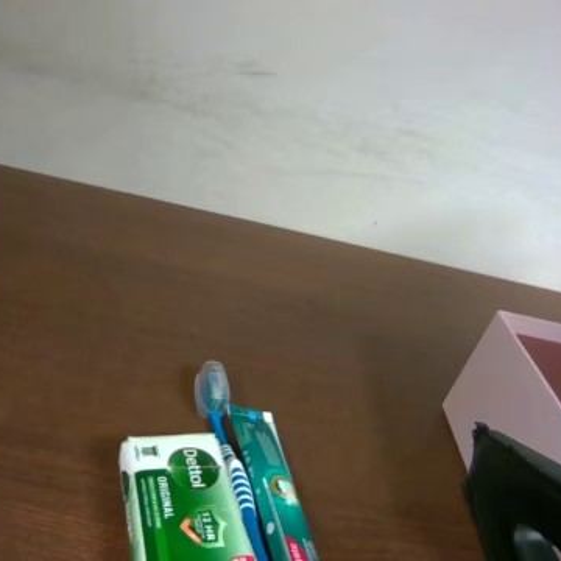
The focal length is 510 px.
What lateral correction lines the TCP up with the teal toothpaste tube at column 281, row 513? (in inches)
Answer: Right: 1.1 inches
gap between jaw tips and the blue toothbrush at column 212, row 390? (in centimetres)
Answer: 23.8 centimetres
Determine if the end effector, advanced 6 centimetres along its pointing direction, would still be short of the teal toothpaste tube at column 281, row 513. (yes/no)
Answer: Yes
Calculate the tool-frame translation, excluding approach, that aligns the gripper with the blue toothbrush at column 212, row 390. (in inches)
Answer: Left: 0.4 inches, down: 5.4 inches
